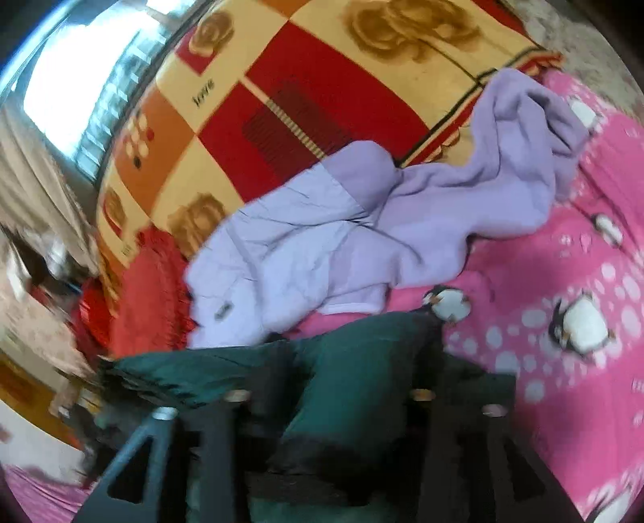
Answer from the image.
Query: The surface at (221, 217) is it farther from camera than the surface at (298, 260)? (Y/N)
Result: Y
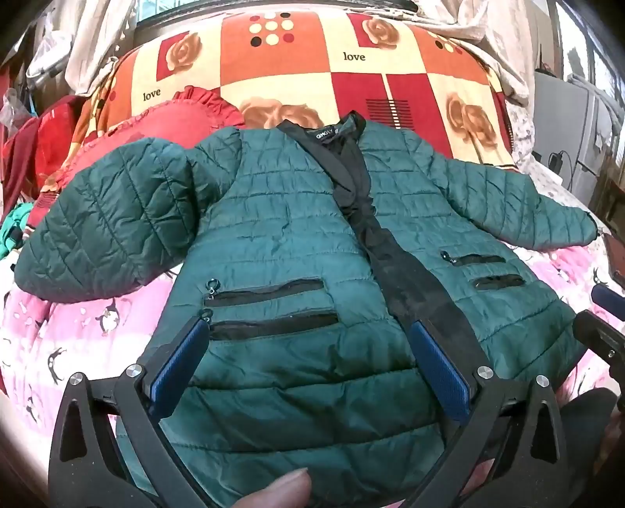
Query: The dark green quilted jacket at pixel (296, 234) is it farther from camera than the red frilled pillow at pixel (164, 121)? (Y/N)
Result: N
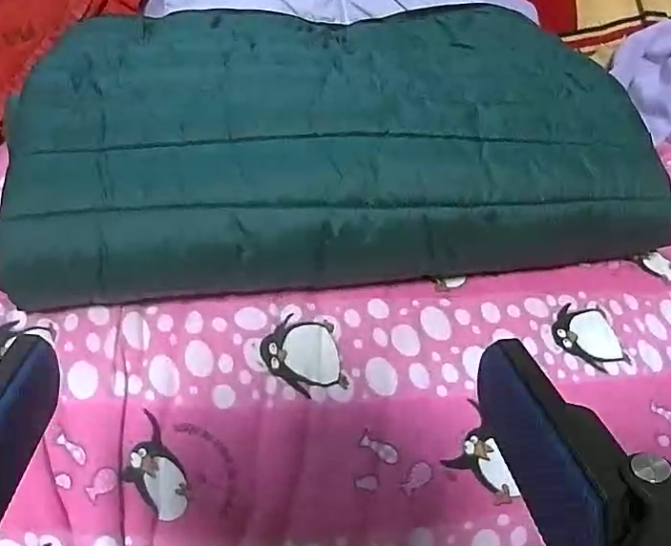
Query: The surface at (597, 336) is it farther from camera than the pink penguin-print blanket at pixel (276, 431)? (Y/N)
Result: Y
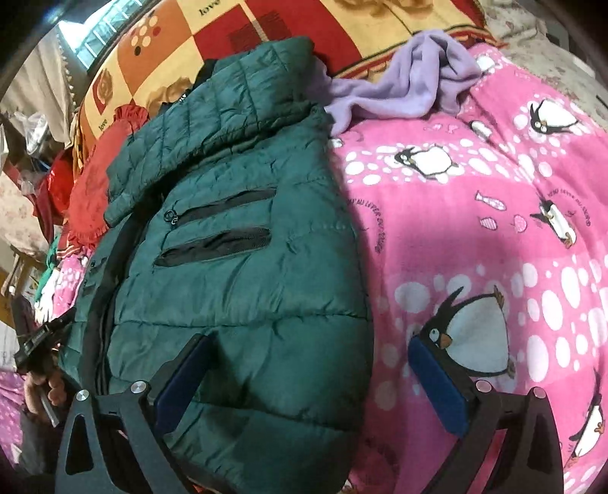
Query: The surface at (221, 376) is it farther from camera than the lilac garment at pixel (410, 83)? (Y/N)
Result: N
